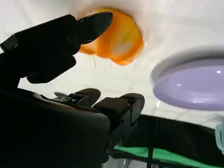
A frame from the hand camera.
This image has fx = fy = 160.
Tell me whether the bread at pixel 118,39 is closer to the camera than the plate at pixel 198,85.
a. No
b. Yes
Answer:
b.
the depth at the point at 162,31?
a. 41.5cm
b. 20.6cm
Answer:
b.
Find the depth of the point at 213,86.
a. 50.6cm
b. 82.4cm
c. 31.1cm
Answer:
c.
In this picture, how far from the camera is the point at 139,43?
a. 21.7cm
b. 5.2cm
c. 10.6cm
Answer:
a.
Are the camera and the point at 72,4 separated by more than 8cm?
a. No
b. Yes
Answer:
b.
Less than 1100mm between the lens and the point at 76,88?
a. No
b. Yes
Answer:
b.
